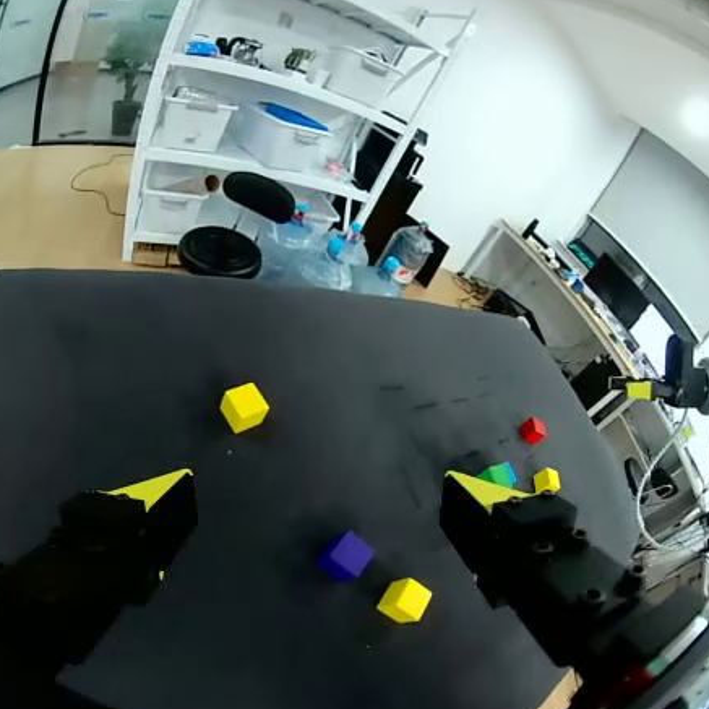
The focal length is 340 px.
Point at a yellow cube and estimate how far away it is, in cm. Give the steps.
Location: (242, 408)
Edge pixels: (226, 417), (261, 396)
Size in pixels = √((261 - 226)² + (417 - 396)²) = 41 px
Real size ≈ 3.7 cm
Depth = focal length · real size / size in pixels = 340 · 3.7 / 41 = 30.7 cm
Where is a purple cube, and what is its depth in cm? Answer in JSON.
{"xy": [351, 554], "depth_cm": 23.3}
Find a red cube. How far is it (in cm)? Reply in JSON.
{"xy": [534, 429], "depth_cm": 46.0}
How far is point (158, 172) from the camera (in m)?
1.326
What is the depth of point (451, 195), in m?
2.158
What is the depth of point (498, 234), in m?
2.463
